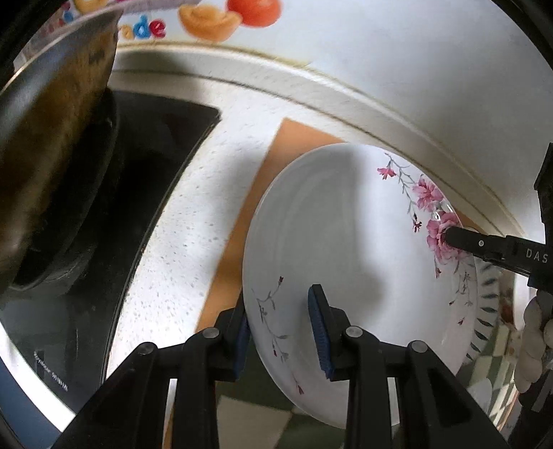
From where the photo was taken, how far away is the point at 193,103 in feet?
0.720

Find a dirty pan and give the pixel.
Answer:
(46, 140)

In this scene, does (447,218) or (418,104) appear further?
(418,104)

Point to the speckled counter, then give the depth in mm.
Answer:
(193, 219), 183 mm

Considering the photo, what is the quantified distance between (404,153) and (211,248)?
27.5 cm

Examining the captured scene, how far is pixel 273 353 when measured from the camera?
93 mm

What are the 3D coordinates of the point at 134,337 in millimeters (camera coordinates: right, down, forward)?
(-125, 97, 144)

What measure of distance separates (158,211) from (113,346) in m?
0.137

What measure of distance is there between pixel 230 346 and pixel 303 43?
31.0 cm

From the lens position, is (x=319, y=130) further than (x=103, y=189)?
Yes

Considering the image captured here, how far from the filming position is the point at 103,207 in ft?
0.534

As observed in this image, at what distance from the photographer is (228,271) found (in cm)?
17.5

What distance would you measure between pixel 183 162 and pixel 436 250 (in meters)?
0.241

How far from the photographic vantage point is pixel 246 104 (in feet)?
0.757

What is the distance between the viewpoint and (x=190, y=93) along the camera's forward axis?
22.5cm

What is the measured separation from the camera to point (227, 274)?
17.4 cm

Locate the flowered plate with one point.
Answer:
(488,305)

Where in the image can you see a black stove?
(142, 176)

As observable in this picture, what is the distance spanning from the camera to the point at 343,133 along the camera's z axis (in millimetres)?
239

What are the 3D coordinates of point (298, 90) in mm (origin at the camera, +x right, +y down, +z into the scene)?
(28, -178, 251)

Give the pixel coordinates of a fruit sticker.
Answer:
(242, 11)

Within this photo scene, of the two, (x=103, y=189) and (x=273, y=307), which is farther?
(x=103, y=189)
